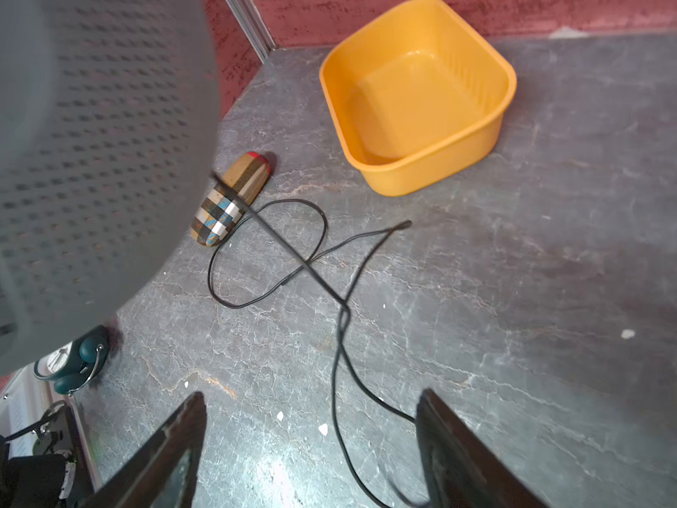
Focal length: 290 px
The fingertips will meet the yellow tub at (417, 83) after a gripper-frame move of 156 millimeters to the right, 98 millimeters up and 376 millimeters forward.
The remaining forward travel before the fingers are even with the plaid case at (245, 177) is 371 millimeters.
Measured sideways from the fingers, the position of the plaid case at (245, 177) is 88 millimeters to the left.
